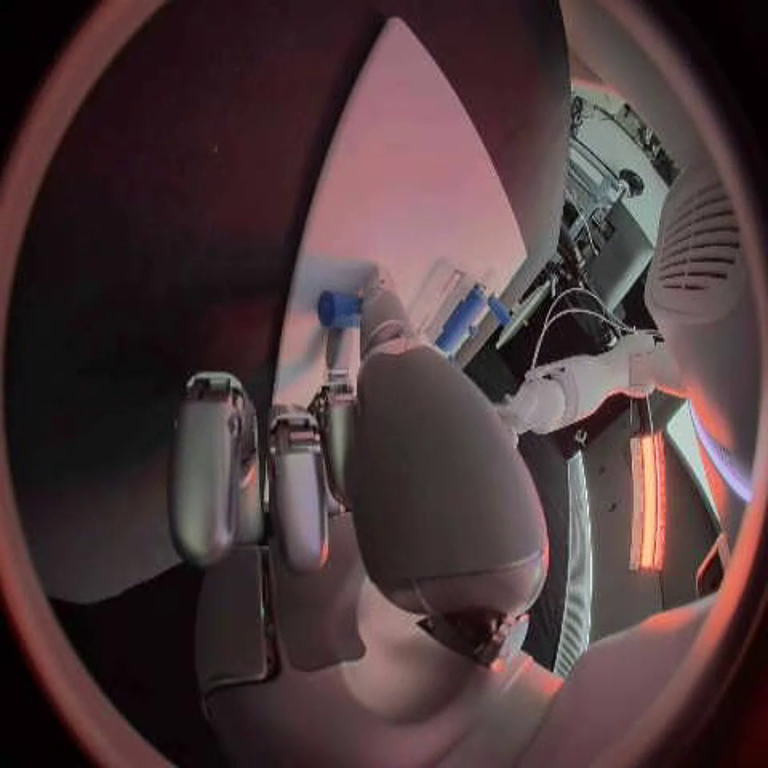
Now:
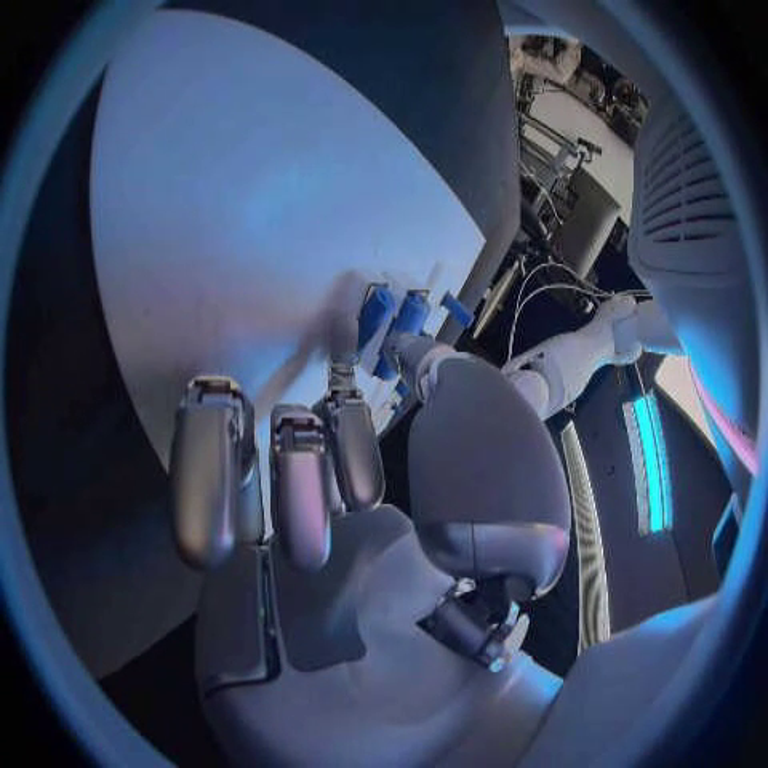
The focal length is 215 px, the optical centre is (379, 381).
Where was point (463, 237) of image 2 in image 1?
[511, 248]
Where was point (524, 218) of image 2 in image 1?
[561, 240]
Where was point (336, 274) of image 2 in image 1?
[433, 254]
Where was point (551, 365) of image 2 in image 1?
[570, 380]
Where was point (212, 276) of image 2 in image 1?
[374, 225]
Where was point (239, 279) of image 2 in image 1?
[386, 235]
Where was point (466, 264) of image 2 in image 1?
[509, 272]
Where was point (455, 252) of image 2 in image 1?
[503, 259]
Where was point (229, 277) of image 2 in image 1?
[382, 231]
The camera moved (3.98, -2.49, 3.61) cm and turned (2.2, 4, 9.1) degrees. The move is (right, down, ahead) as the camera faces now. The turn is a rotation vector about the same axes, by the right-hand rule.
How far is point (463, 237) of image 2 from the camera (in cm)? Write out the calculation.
In image 1: (511, 248)
Lens distortion: too large to triangulate
Estimated depth ≈ 21.3 cm
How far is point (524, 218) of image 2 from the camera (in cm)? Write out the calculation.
In image 1: (561, 240)
Lens distortion: too large to triangulate
Estimated depth ≈ 50.8 cm
